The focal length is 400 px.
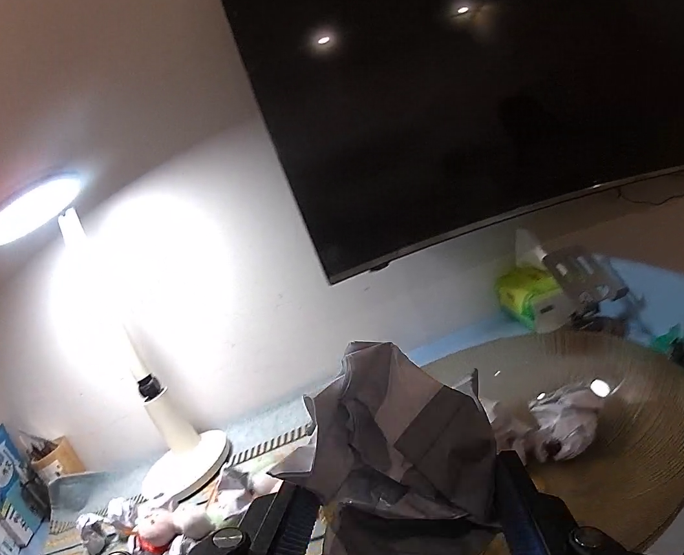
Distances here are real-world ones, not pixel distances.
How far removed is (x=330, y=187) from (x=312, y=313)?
0.201 meters

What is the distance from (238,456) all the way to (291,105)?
1.452ft

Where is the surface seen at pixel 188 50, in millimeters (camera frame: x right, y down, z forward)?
(-237, -348, 496)

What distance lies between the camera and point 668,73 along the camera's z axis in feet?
1.405

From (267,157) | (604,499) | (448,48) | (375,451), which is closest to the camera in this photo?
(375,451)

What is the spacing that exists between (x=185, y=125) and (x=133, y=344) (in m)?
0.314

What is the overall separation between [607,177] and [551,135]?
0.104 metres

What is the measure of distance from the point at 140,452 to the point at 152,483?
0.466ft

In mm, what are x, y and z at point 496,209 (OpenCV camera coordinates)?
(183, -89, 456)

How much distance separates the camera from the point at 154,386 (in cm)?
51.0

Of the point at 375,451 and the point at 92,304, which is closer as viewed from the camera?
the point at 375,451

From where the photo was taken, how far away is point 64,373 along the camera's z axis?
566 millimetres

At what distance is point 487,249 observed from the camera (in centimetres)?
56.8

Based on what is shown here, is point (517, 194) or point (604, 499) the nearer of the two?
point (604, 499)

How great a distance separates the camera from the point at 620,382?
9.42 inches

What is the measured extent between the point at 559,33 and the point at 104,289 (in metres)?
0.709

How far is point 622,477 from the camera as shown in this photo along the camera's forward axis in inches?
7.42

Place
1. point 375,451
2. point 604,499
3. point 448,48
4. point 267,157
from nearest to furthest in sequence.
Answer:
point 375,451, point 604,499, point 448,48, point 267,157

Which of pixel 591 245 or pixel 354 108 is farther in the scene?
pixel 591 245

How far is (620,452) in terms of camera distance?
20.7 centimetres

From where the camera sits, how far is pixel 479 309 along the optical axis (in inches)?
22.85

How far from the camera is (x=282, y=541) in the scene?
0.074 metres

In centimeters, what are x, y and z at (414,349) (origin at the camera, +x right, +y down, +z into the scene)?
(10.8, 10.8, 58.3)
